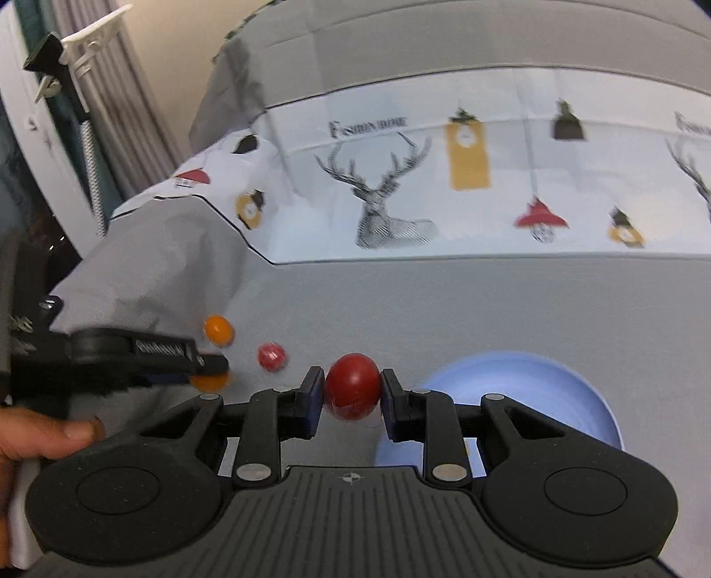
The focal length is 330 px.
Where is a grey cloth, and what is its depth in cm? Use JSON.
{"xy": [445, 311], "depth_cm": 36.2}
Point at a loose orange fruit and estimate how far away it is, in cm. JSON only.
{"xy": [218, 330], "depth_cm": 40.2}
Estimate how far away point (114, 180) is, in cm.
67.4
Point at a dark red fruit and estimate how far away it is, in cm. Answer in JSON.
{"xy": [353, 386], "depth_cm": 13.1}
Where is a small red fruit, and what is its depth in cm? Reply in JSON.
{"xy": [272, 356], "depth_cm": 34.7}
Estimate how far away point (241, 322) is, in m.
0.439
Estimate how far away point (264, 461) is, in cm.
6.2
